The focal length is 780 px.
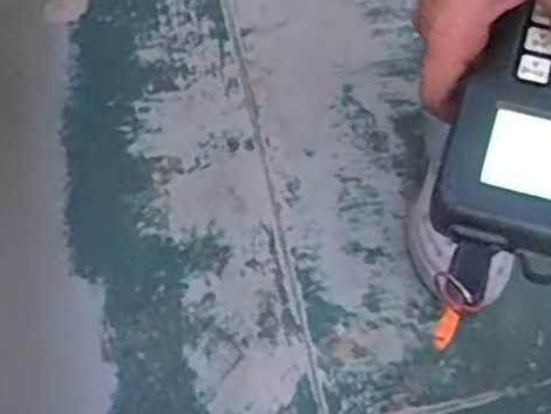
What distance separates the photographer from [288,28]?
1051 millimetres

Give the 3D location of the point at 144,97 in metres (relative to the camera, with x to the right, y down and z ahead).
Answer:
(-0.169, -0.141, 1.015)

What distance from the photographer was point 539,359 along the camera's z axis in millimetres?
841

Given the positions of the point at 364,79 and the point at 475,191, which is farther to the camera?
the point at 364,79

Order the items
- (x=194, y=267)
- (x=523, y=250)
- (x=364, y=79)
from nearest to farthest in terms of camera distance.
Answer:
(x=523, y=250), (x=194, y=267), (x=364, y=79)

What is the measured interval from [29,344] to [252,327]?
0.790 ft

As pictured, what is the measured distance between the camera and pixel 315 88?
1008 millimetres

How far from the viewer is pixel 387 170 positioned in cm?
95.0

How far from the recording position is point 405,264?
2.949ft

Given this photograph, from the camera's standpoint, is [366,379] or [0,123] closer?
[366,379]

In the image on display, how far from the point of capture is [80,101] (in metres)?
1.015

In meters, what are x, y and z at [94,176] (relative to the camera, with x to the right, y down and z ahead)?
(-0.221, -0.037, 0.964)

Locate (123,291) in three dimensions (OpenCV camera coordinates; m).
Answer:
(-0.173, 0.096, 0.900)

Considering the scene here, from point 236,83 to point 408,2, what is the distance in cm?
26.7

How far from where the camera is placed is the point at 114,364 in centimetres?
86.6

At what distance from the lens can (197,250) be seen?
920mm

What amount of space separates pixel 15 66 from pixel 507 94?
0.815 meters

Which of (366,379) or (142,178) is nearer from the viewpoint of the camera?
(366,379)

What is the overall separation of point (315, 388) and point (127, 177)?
0.346 meters

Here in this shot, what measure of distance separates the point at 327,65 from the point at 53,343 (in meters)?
0.484

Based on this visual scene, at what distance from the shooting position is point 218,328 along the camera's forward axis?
0.880 meters

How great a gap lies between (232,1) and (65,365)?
0.528 metres

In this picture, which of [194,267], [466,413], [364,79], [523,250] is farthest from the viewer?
[364,79]
